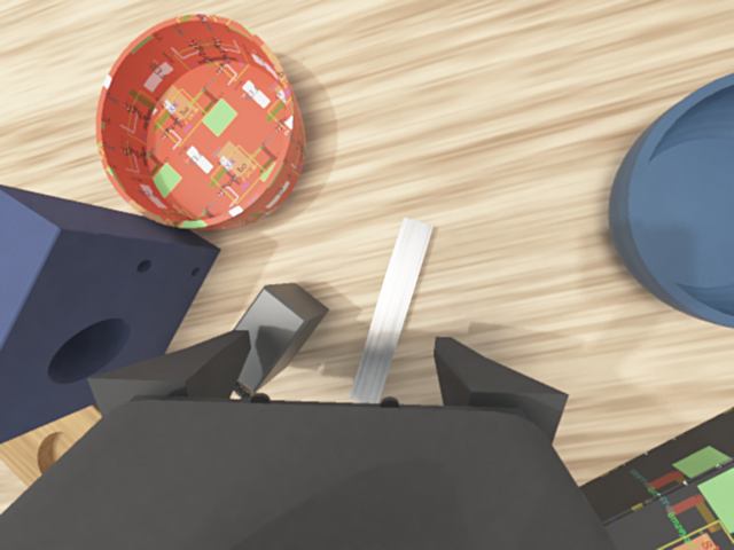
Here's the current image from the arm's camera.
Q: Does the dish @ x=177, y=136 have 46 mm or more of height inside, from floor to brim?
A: no
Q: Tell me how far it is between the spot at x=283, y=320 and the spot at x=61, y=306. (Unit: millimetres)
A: 81
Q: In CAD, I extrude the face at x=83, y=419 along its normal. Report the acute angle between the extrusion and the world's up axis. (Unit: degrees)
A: 0
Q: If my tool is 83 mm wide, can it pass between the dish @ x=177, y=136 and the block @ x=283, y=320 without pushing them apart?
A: no
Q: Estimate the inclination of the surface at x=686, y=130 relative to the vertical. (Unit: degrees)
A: 44
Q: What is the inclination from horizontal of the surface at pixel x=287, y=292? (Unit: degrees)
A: 90
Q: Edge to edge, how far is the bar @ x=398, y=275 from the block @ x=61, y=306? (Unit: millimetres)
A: 103
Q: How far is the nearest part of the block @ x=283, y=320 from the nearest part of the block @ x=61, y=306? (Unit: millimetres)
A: 46
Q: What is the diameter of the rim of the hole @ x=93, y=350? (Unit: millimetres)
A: 34
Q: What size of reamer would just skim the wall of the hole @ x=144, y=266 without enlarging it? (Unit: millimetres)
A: 7
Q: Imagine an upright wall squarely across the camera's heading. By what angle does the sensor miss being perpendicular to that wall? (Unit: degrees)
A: 7
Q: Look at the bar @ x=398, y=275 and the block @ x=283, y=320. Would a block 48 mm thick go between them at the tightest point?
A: no
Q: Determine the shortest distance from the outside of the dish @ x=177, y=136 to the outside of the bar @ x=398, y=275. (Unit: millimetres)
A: 66
